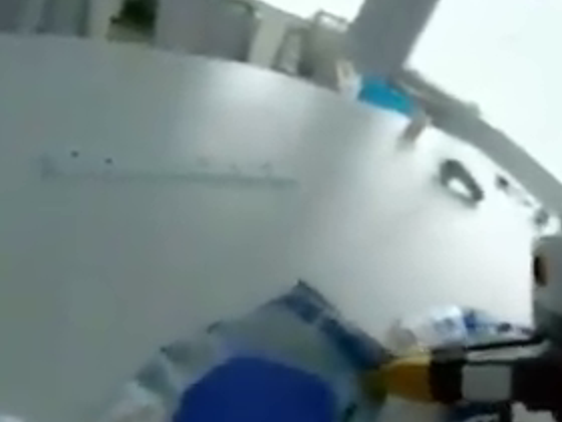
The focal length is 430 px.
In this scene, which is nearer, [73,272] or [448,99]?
[73,272]

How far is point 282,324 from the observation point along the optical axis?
0.276 metres

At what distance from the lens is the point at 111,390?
0.647ft

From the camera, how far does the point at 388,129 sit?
111.7 cm

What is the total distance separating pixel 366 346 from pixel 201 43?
145.2 centimetres

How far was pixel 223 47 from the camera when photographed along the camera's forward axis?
1.565 meters

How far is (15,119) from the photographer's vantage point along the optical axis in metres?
0.399

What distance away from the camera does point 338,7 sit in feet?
10.415

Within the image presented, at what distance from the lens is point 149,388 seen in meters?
0.198

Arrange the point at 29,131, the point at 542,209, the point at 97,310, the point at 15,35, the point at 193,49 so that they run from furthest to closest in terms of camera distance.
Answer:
the point at 193,49
the point at 542,209
the point at 15,35
the point at 29,131
the point at 97,310

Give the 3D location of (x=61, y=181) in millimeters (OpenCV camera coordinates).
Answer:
(-189, -32, 338)

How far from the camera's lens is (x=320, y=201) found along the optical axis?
513 mm

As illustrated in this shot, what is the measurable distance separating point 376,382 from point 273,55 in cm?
361.2

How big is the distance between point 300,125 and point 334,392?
22.81 inches

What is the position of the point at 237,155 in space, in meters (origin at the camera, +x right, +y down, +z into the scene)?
(-0.052, -0.069, 0.528)

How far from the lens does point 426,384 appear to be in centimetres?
22.6

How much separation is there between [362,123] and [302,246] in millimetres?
693

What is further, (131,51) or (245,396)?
(131,51)

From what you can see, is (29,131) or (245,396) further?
(29,131)

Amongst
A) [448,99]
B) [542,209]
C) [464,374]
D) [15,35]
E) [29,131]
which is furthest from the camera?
[448,99]

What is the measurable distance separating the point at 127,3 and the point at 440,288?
4.523 meters

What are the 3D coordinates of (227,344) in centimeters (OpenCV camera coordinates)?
(-3.2, 8.0, 24.6)

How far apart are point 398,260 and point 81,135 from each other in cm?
37.6
